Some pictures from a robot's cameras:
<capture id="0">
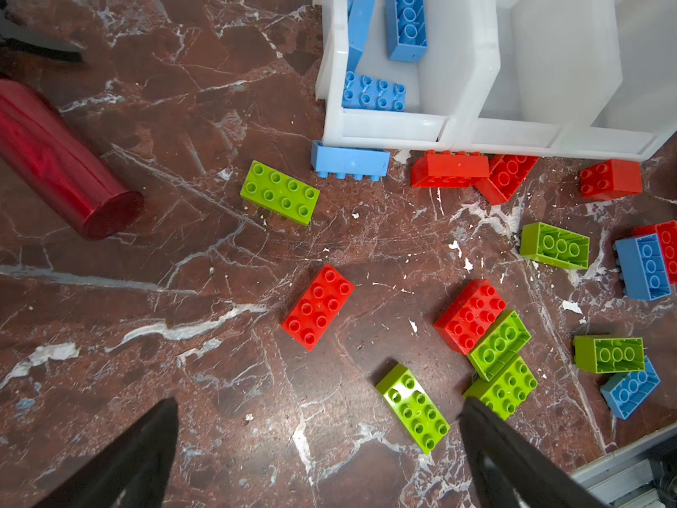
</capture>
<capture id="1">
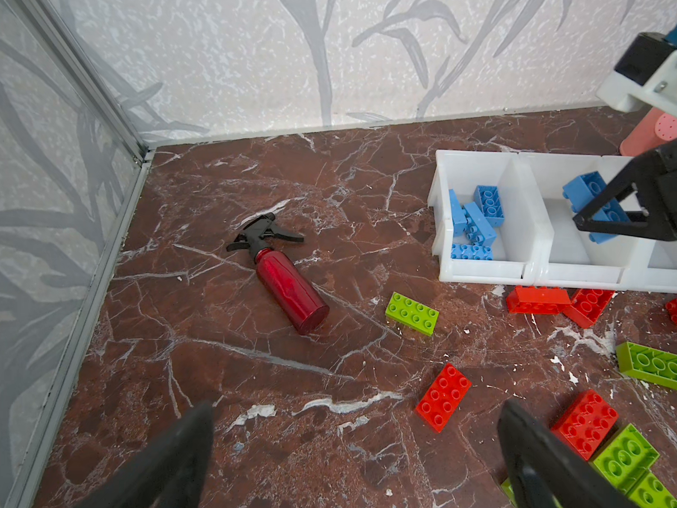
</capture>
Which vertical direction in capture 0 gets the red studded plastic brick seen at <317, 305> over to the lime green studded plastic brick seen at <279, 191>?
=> up
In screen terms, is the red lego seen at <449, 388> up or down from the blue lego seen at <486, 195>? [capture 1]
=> down
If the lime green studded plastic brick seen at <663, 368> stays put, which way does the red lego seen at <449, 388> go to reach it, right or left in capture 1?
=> right
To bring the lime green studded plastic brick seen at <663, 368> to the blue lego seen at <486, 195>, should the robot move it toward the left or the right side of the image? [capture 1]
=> left
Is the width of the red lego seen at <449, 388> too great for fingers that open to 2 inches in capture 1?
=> No.
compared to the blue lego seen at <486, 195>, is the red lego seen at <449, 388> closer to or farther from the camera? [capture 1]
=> closer
